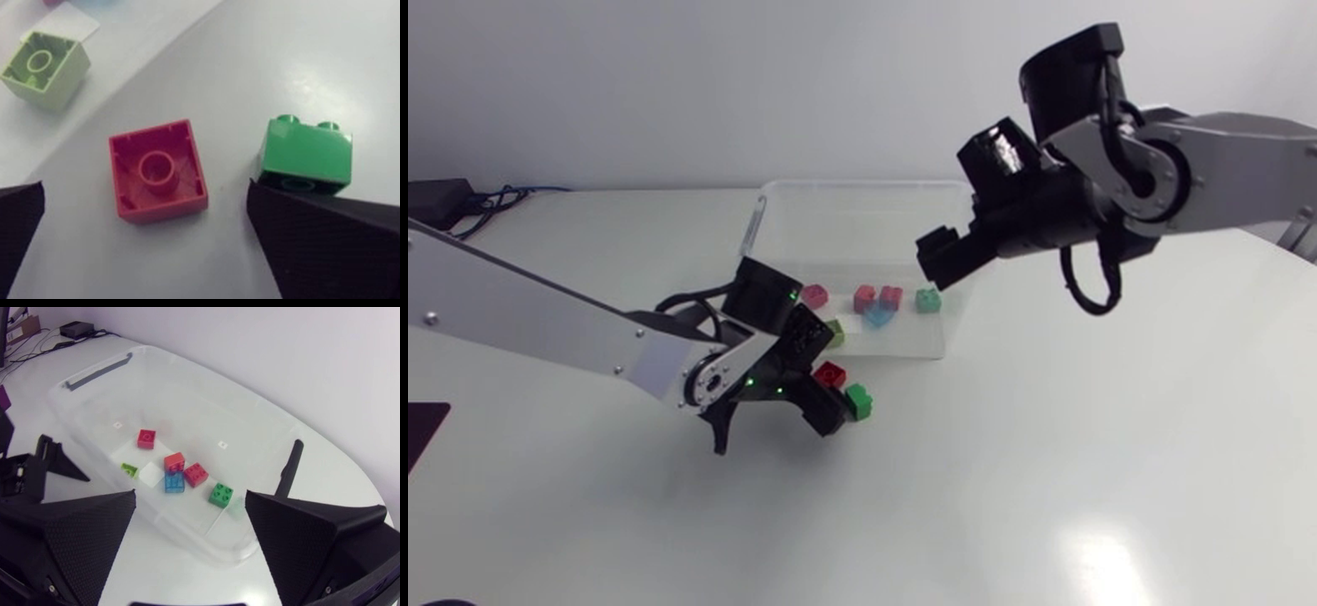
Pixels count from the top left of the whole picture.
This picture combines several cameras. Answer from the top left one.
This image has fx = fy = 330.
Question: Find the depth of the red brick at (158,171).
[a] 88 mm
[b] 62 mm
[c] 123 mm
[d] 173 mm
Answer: c

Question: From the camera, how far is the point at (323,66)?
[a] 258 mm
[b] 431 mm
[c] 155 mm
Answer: c

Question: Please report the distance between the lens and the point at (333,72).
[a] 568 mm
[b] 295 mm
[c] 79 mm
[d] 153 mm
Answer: d

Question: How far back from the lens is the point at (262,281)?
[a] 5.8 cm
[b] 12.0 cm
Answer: b

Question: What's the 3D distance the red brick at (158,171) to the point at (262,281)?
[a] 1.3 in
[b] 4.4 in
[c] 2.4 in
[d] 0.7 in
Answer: c

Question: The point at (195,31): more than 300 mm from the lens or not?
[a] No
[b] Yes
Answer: a

